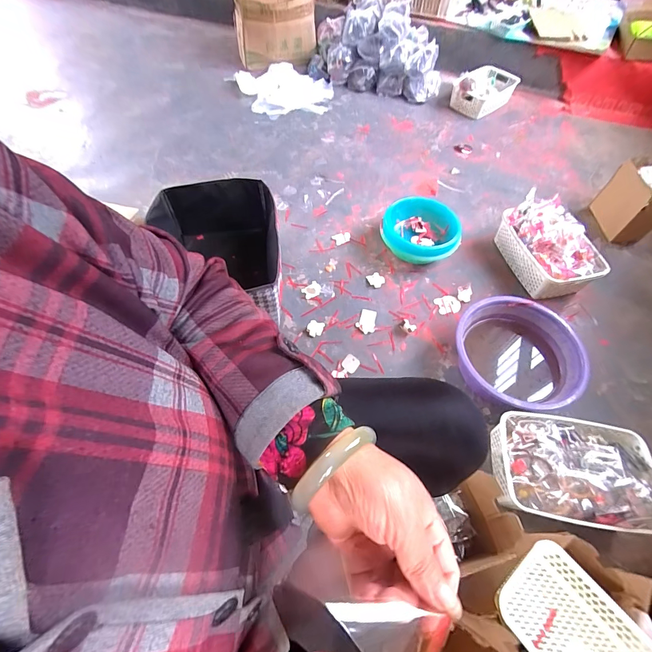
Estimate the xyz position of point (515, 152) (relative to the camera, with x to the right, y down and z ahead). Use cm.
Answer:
(77.0, -70.3, 139.2)

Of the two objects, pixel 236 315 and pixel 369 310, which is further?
pixel 369 310

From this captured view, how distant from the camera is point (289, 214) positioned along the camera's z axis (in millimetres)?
1174

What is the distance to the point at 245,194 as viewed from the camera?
100.4cm

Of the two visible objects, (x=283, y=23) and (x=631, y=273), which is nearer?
(x=631, y=273)

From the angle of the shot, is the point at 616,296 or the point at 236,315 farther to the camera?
the point at 616,296

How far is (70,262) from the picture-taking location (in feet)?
0.570

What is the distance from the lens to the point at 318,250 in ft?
3.592

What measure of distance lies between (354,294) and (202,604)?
0.858m

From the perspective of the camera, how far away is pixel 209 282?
0.296 m

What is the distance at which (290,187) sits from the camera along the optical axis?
1250 mm

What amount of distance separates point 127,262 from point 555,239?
3.559 feet

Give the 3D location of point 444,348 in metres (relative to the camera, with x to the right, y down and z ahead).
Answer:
(0.318, 0.061, 0.918)

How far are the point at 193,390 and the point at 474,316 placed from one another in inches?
32.10

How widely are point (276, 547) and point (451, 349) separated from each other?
73.8 cm

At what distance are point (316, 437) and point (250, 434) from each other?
49 millimetres

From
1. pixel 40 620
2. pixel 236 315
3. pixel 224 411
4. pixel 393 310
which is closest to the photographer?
pixel 40 620

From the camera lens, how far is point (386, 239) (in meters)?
1.043

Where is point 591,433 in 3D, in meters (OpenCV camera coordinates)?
(0.563, 0.228, 0.728)

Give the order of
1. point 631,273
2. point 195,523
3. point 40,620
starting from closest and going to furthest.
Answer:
point 40,620
point 195,523
point 631,273

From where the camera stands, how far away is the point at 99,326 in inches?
7.07

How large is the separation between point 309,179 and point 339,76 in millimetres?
668

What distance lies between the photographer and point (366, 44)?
1.468m
